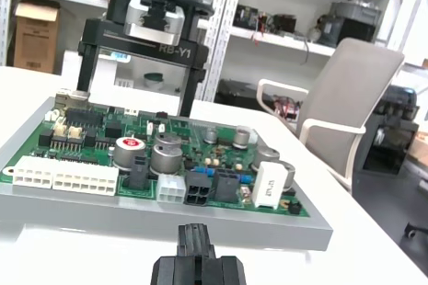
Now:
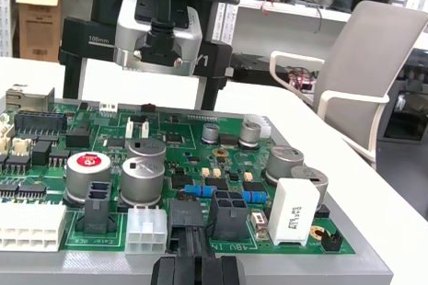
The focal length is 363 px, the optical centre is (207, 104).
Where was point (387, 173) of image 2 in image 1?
[363, 203]
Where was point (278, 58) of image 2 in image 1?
[265, 86]
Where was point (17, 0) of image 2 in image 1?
[17, 13]
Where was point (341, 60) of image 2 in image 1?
[323, 91]
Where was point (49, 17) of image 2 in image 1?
[46, 31]
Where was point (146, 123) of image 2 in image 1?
[162, 125]
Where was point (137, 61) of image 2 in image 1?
moved
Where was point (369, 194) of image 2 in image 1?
[338, 207]
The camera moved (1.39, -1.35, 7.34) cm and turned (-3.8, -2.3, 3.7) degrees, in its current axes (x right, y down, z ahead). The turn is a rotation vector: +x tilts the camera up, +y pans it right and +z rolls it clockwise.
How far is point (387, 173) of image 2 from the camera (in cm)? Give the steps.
Match in image 1: (363, 203)
Lens distortion: small
Without the rotation = (363, 203) rotated by (3.8, 2.3, -3.7) degrees = (383, 168)
Parallax in y = 168 - 173 = -5 px, too small to triangulate
Depth ≈ 219.9 cm
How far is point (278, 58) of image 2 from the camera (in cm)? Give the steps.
Match in image 1: (265, 86)
Lens distortion: small
Without the rotation = (265, 86) rotated by (3.8, 2.3, -3.7) degrees = (278, 57)
Parallax in y = 57 - 58 = -1 px, too small to triangulate
Depth ≈ 165.2 cm
